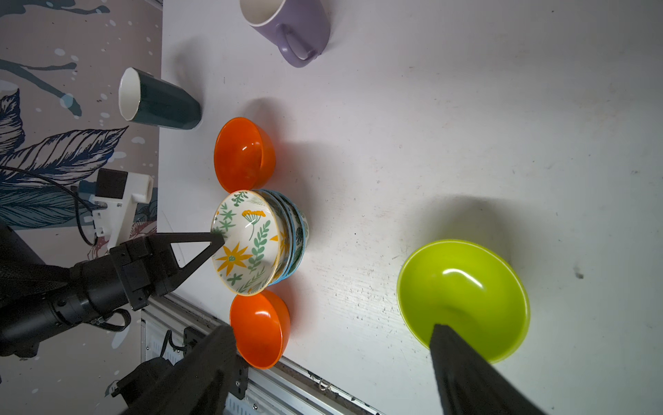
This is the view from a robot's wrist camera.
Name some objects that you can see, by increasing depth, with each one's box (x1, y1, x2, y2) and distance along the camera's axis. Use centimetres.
lime green bowl: [397, 240, 530, 363]; 25.5 cm
purple mug: [240, 0, 330, 67]; 28.3 cm
dark green cup: [118, 67, 201, 129]; 38.3 cm
orange bowl: [230, 290, 290, 369]; 39.0 cm
orange bowl: [214, 117, 275, 193]; 39.6 cm

